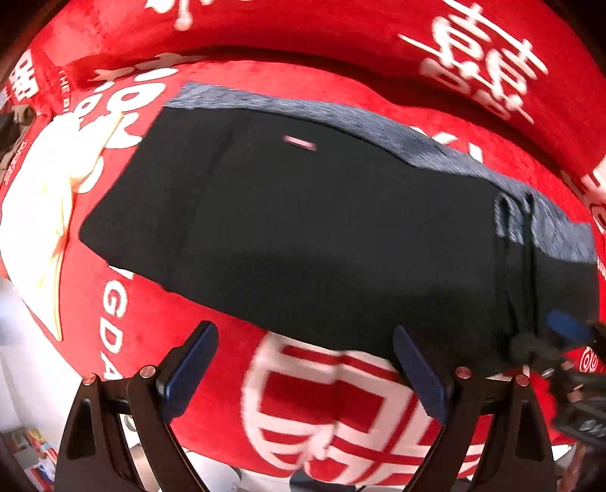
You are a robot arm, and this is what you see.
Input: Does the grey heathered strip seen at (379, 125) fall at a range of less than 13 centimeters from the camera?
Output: No
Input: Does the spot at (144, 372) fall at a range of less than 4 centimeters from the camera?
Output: No
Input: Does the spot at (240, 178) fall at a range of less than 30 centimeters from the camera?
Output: Yes
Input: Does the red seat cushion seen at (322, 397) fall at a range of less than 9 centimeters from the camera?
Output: No
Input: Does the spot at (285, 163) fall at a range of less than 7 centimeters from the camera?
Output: No
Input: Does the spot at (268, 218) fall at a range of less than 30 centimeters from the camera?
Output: Yes
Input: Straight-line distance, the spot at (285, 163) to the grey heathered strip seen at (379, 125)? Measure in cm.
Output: 8.5 centimeters
